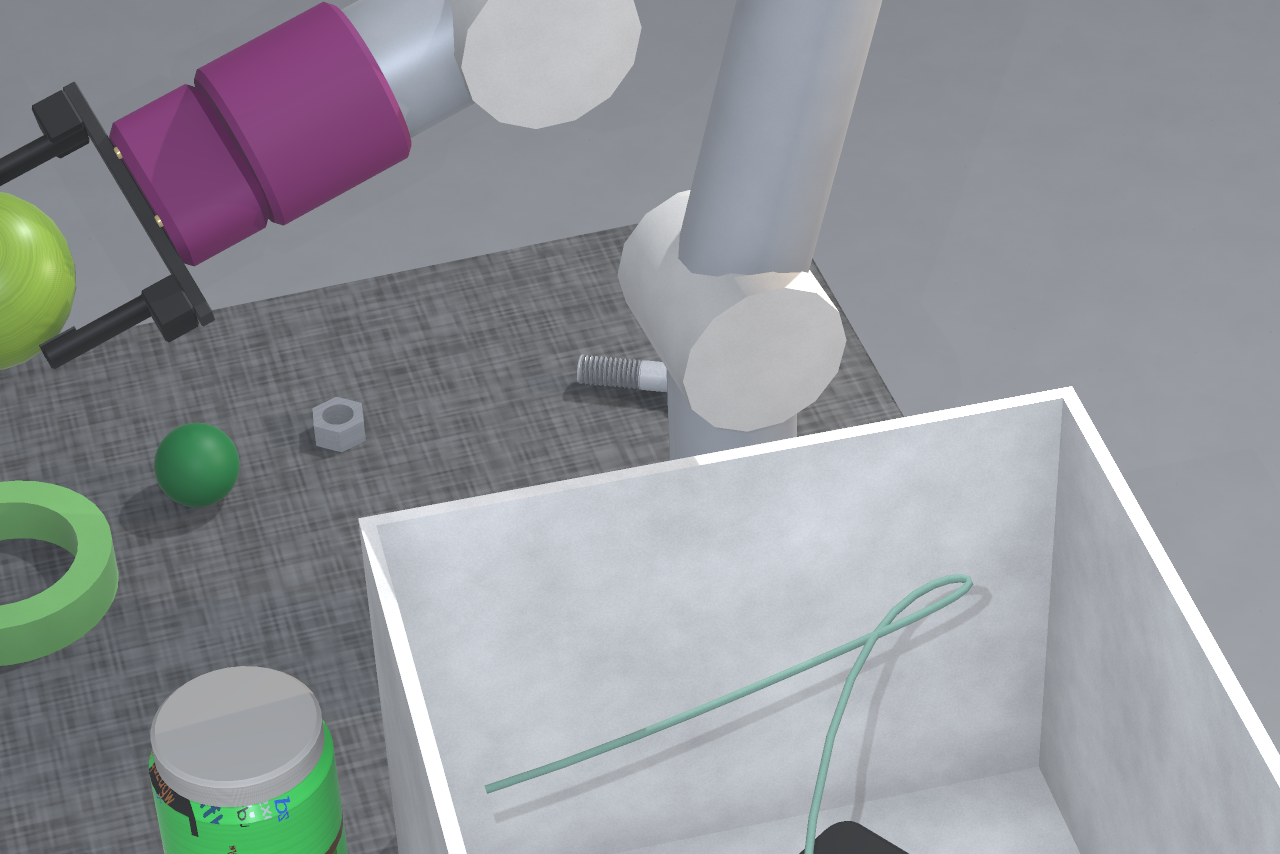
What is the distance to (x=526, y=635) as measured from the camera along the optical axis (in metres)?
1.322

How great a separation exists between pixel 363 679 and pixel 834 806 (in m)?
0.239

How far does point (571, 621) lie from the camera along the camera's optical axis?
1.323m

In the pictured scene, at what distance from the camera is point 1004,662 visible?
4.598 feet

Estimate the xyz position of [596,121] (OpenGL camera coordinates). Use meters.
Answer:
(-0.041, 0.289, -3.008)

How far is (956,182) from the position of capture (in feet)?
9.556

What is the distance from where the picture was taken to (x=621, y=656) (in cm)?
134.2

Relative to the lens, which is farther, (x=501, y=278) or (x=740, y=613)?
(x=501, y=278)

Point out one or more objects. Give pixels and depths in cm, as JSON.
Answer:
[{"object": "nut", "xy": [339, 424], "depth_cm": 163.9}]

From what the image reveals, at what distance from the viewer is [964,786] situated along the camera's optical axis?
4.730ft

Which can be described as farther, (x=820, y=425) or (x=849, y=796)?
(x=820, y=425)

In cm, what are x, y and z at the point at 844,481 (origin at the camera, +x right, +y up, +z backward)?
(8.4, -2.2, -131.1)

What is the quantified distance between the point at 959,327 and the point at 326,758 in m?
1.509

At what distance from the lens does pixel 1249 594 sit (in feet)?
8.127

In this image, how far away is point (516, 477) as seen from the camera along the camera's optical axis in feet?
5.325

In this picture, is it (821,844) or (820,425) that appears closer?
(821,844)

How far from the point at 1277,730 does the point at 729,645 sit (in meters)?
1.107

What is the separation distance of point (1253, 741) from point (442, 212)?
181.9cm
